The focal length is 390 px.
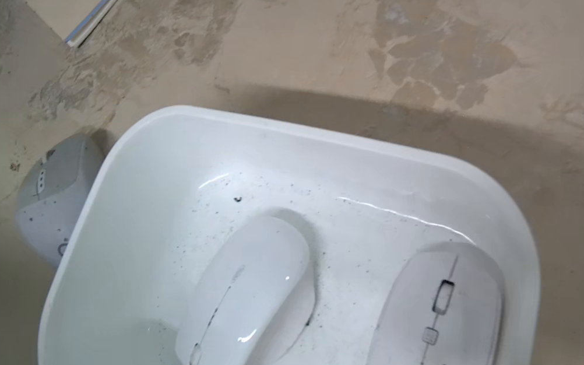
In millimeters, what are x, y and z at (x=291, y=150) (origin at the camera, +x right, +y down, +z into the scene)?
(2, -17, 234)

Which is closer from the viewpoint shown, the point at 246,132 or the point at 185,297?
the point at 246,132

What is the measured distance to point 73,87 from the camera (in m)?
0.429

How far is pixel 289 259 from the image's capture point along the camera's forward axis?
238 mm

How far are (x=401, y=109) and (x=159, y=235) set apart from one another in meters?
0.187

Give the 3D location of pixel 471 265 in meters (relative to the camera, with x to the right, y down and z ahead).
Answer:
(0.096, 0.041, 0.194)

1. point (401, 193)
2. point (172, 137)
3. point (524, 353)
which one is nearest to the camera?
point (524, 353)

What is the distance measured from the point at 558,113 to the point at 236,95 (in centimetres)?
23.5

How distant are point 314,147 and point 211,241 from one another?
4.72 inches

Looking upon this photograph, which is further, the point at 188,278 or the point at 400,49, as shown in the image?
the point at 188,278

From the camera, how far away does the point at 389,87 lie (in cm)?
26.9

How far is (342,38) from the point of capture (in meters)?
0.300

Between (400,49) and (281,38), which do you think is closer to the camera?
(400,49)

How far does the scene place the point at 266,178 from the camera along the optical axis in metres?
0.290

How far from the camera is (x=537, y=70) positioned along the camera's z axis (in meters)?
0.224

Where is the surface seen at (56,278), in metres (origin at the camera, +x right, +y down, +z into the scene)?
(-0.131, 0.052, 0.255)

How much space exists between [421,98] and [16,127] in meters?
0.404

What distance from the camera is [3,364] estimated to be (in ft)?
1.176

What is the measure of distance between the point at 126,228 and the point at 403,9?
9.32 inches

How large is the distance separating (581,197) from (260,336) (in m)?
0.196

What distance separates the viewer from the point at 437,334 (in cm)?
18.1

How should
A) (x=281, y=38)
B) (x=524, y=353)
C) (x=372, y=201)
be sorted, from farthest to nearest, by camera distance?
(x=281, y=38) → (x=372, y=201) → (x=524, y=353)

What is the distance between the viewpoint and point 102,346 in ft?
0.853
